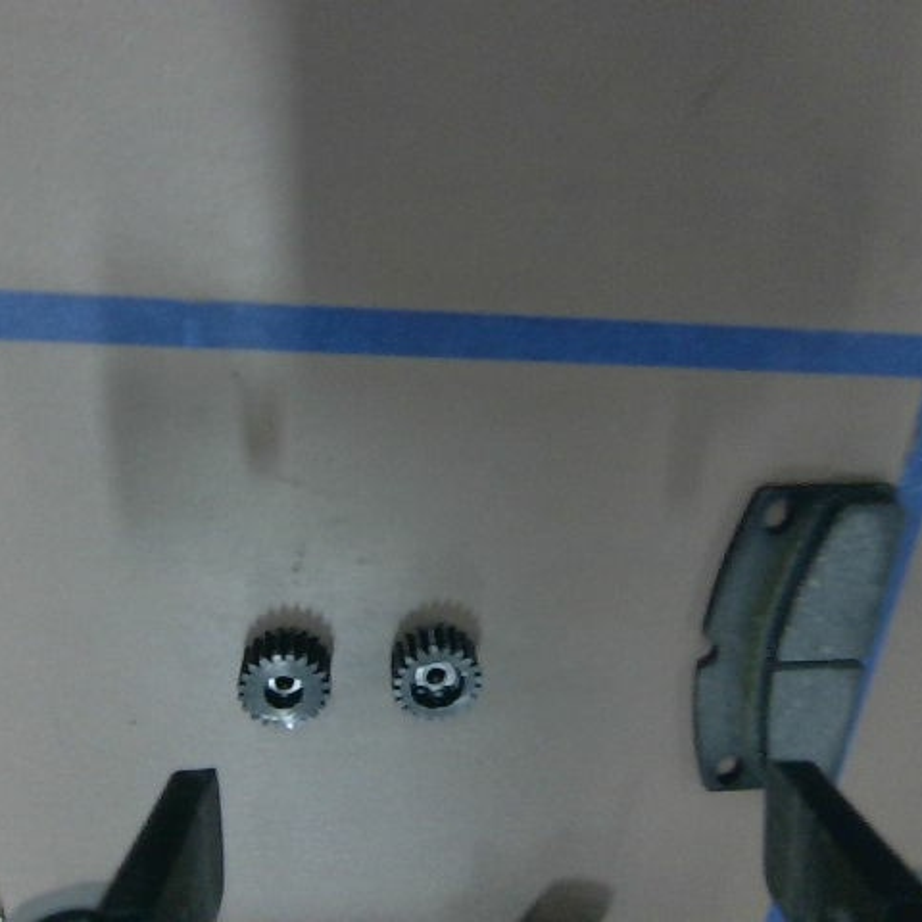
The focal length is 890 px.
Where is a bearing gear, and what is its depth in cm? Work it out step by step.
Pixel: (283, 680)
Edge pixels: (284, 629), (284, 727)
Size in the image = 727 - 629 = 98 px
Physical size: about 2.3 cm
Depth = focal length * physical size / size in the image = 890 * 2.3 / 98 = 20.9 cm
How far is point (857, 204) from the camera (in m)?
0.19
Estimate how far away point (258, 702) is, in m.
0.21
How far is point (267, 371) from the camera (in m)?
0.19
